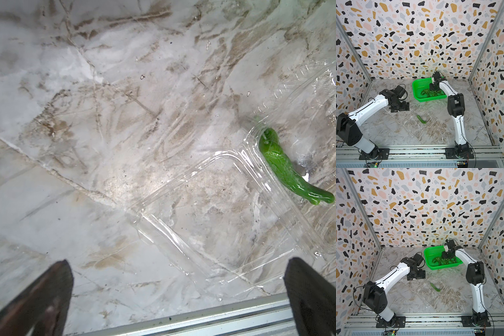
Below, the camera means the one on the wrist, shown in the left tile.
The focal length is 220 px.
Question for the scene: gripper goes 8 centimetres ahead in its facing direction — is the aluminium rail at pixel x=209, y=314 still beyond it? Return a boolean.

true

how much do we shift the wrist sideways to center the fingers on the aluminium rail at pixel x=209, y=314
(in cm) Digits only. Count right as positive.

4.0

